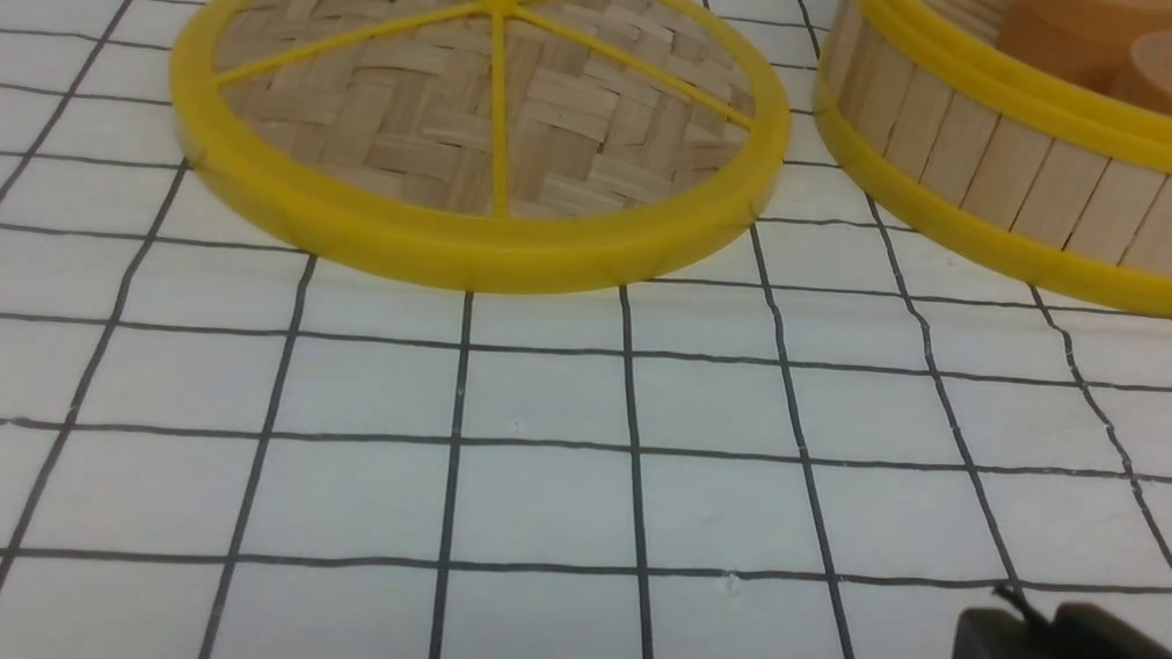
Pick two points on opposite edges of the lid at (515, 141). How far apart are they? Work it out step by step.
Physical span ≈ 20.2 cm
Edges: (181, 141), (786, 141)
Span in the image = 786 - 181 = 605 px
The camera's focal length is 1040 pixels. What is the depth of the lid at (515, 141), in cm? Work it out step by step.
Depth = focal length × physical span / span in the image = 1040 × 20.2 / 605 = 34.7 cm
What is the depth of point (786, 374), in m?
0.316
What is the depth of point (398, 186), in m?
0.318
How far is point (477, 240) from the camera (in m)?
0.311
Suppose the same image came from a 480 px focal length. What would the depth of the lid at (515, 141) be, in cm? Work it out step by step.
Depth = focal length × physical span / span in the image = 480 × 20.2 / 605 = 16.0 cm
